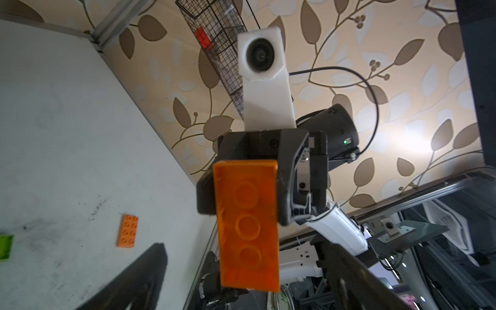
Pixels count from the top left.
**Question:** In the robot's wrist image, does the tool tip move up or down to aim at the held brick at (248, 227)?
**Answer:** up

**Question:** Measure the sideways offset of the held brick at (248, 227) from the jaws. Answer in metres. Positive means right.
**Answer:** 0.001

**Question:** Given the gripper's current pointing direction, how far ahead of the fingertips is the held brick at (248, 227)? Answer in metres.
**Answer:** 0.006

